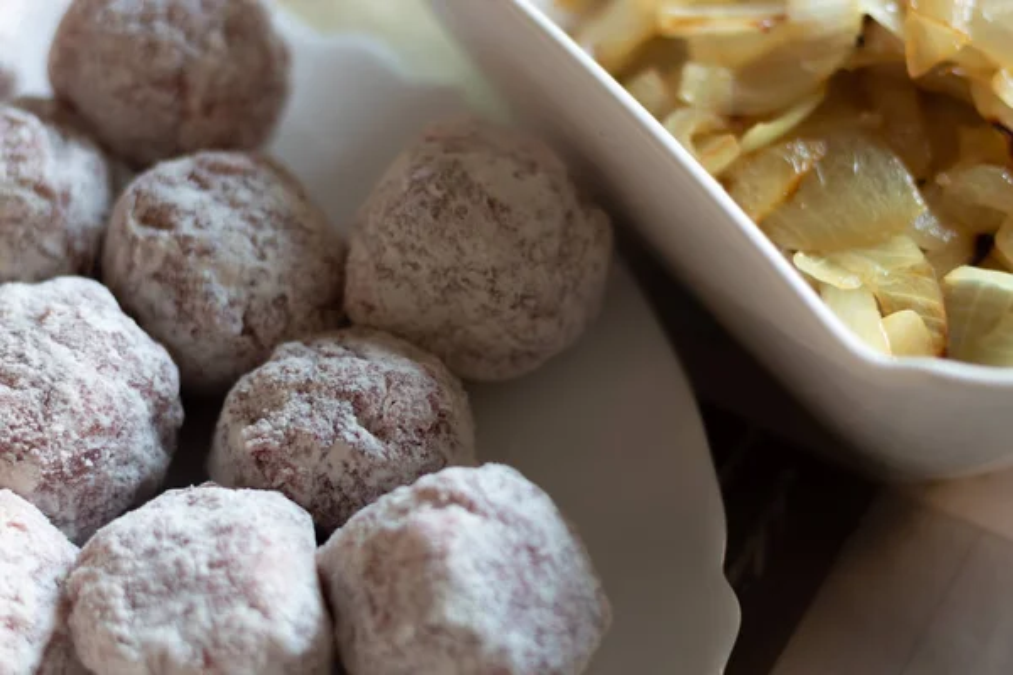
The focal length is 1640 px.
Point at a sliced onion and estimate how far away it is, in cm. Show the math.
Pixel: (848, 199)
Opposite edges: (770, 237), (907, 171)
Apparent span = sqrt((907 - 770)^2 + (237 - 171)^2) = 152 px
Physical span: about 2.2 cm
Depth = focal length * physical span / apparent span = 1640 * 2.2 / 152 = 23.7 cm
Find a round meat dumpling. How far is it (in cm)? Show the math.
Pixel: (480, 252)
Opposite edges: (362, 211), (601, 296)
Apparent span = sqrt((601 - 362)^2 + (296 - 211)^2) = 254 px
Physical span: about 3.9 cm
Depth = focal length * physical span / apparent span = 1640 * 3.9 / 254 = 25.2 cm
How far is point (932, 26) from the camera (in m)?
0.24
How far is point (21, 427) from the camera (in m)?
0.22
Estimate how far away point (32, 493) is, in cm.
22.4
